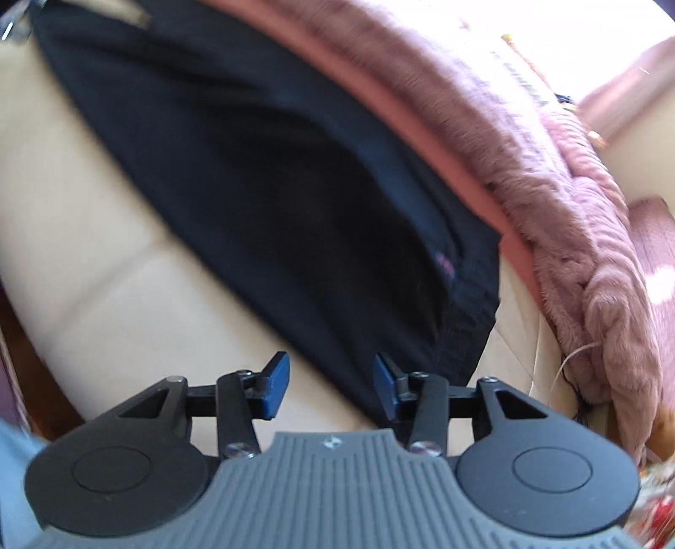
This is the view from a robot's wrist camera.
the point at (x=254, y=61) depth ... 0.338 m.
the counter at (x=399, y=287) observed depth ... Not in view.
pants pixel ... (x=274, y=190)
depth difference (the point at (x=249, y=123) farther than the point at (x=146, y=267)) ... 0.074 m.
